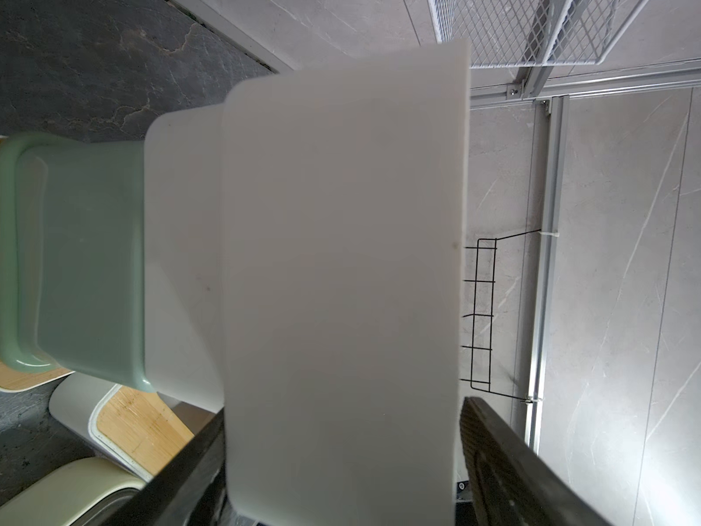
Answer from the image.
how far to the white bamboo-lidded box at column 346, row 273 from the fingertips
Use millimetres. Roughly is fine. Answer: The gap is 51 mm.
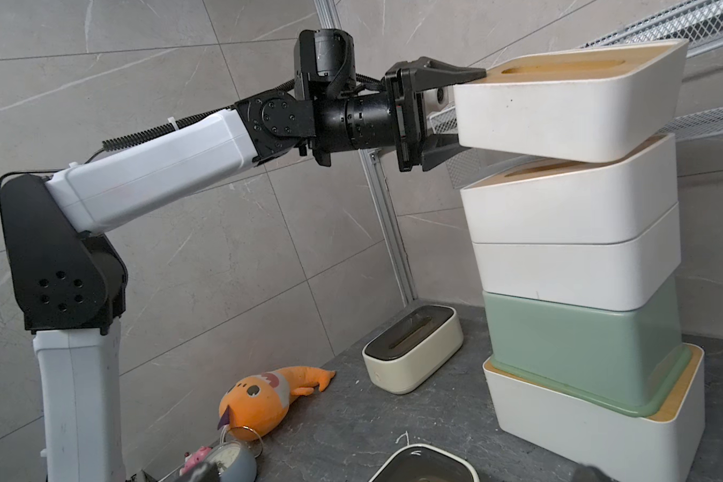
how far to the plain white box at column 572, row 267 from the fingertips
Use millimetres. Roughly is fine. Answer: The gap is 292 mm.
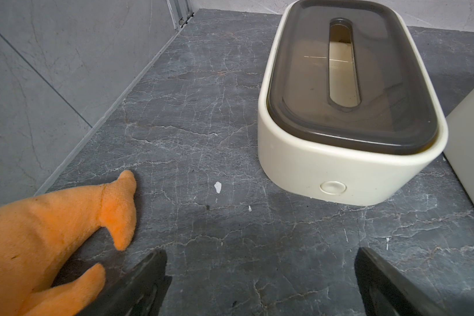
how far to the orange plush toy at column 44, row 228 from the fingertips
Use millimetres. Roughly is fine. Answer: The gap is 136 mm.
